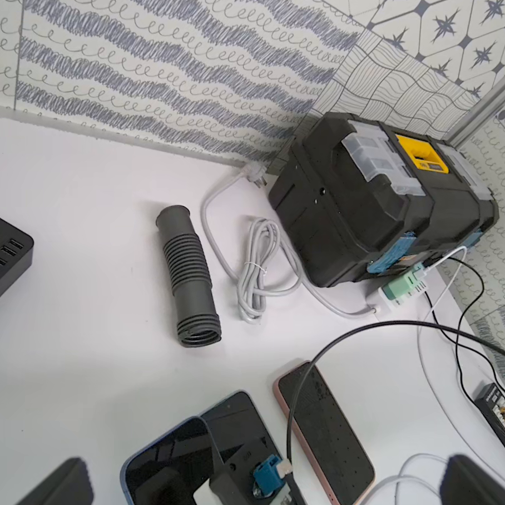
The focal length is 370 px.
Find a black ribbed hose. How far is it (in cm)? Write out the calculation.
Location: (183, 251)
Edges: (174, 205), (202, 346)
Size in pixels = √((202 − 174)² + (346 − 205)²) = 144 px
Actual size ≈ 16.4 cm
Depth = focal length × actual size ÷ size in pixels = 370 × 16.4 ÷ 144 = 42.1 cm
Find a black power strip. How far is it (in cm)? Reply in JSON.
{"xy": [498, 411], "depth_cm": 64.3}
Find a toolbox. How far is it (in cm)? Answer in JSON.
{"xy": [380, 198], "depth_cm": 48.3}
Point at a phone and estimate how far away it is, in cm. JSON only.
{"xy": [324, 432], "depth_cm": 43.5}
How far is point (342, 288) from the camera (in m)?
0.62
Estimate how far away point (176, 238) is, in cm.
44.1
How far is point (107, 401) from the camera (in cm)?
34.4
